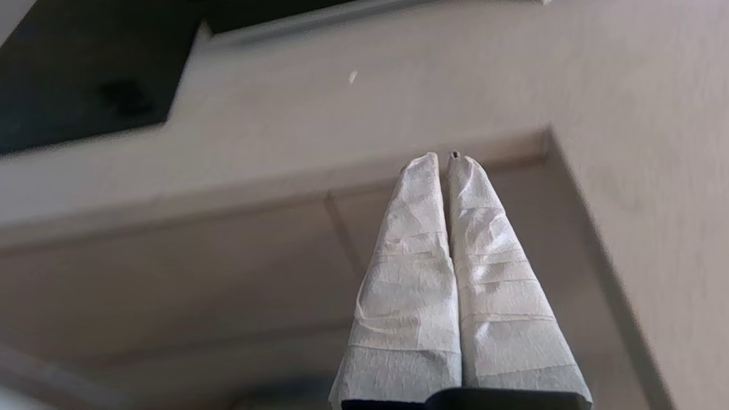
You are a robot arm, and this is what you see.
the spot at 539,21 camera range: 49.3 cm.
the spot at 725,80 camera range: 39.2 cm.
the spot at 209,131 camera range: 49.4 cm.
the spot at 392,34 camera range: 53.4 cm.
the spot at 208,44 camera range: 60.3 cm.
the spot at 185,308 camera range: 59.3 cm.
